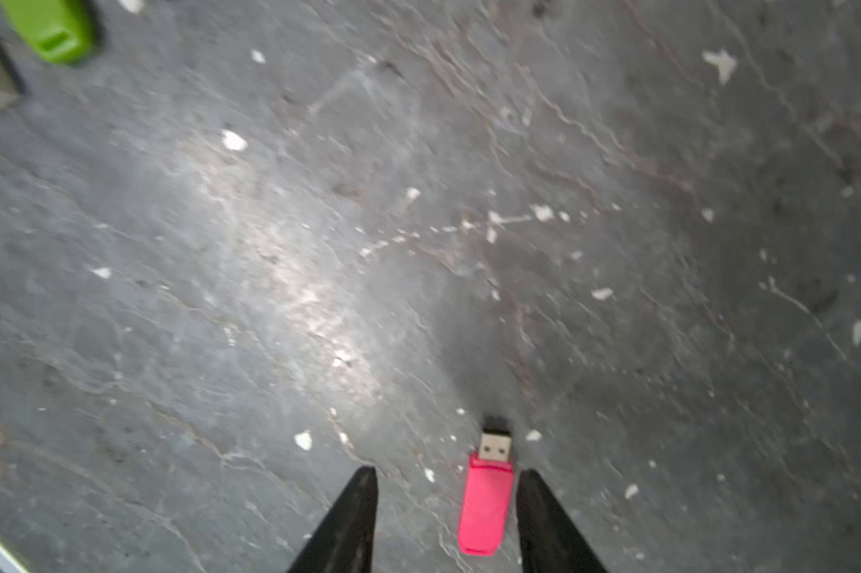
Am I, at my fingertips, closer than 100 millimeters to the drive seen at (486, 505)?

Yes.

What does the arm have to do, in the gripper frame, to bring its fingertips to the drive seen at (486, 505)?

14 millimeters to the right / 55 millimeters down / 30 millimeters forward.

